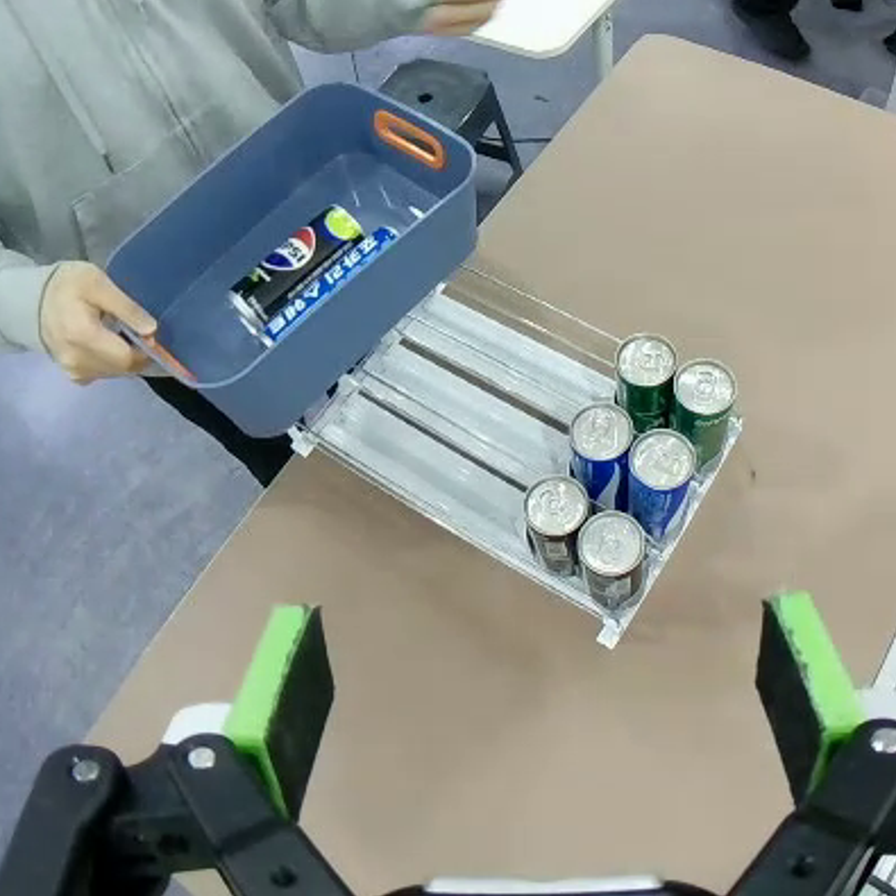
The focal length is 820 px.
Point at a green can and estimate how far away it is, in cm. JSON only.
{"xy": [645, 354], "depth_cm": 67.4}
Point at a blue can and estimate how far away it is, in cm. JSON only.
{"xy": [661, 461], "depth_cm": 62.2}
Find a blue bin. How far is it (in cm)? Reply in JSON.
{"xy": [348, 148], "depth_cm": 76.0}
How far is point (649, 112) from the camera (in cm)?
102.7
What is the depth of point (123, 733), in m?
0.660
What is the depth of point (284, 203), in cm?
74.3
